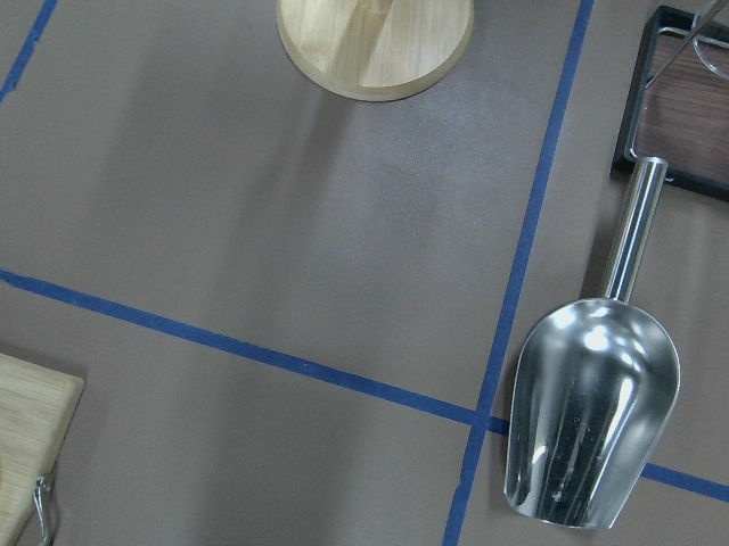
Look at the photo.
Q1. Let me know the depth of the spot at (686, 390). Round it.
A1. 0.36 meters

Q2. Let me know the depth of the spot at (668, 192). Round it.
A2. 0.38 meters

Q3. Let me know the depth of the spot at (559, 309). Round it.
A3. 0.33 meters

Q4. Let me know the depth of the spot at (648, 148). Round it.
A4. 0.38 meters

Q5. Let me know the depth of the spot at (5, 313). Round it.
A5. 0.36 meters

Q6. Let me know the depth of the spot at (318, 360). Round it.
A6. 0.36 meters

